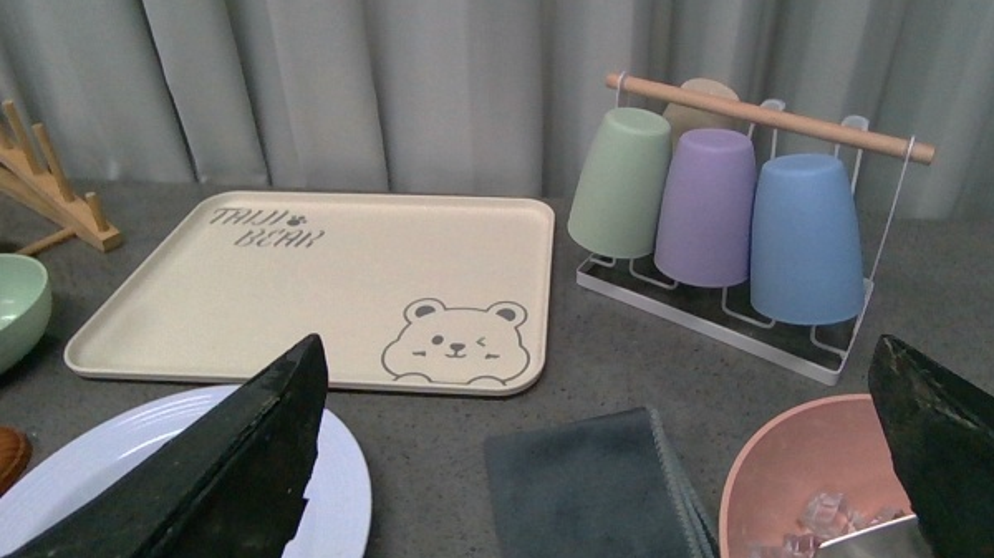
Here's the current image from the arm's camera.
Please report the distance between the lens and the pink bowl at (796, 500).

36.5 centimetres.

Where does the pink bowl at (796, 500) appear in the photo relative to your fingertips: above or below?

Below.

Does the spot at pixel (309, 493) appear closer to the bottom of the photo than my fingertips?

Yes.

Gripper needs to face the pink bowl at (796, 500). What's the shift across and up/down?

13.9 centimetres right, 25.7 centimetres down.

